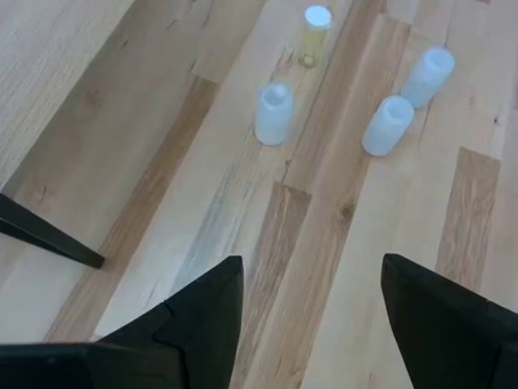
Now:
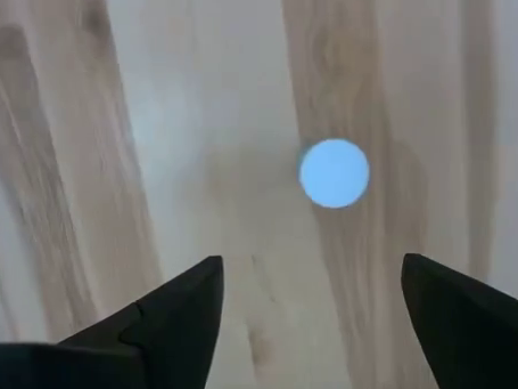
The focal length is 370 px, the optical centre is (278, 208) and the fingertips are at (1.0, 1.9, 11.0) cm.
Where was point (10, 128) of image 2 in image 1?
[277, 232]
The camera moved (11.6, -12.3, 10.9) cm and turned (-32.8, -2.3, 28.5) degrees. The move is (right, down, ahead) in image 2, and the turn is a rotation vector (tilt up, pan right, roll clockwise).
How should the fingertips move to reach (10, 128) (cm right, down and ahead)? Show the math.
Match in image 1: (277, 232)
Lens distortion: small
With the camera's turn undone = (277, 232) rotated by (32.8, 2.3, -28.5) degrees = (248, 5)
Shift in x = 248 - 10 = 238 px
Pixels from centre = 248 - 278 = -30 px
Depth = (focal length * move right - pixels from centre * move ahead) / shift = (370 * 11.6 - (-30) * 10.9) / 238 = (4292 - (-327)) / 238 = 4619 / 238 = 19.4 cm
Right of the camera ≈ -14.3 cm
Down from the camera ≈ -4.3 cm
Offset = (right, down, depth) - fingertips = (-14.3, -4.3, 19.4) - (1.0, 1.9, 11.0) = (-15.3, -6.2, 8.4) cm
Between the fingers? no
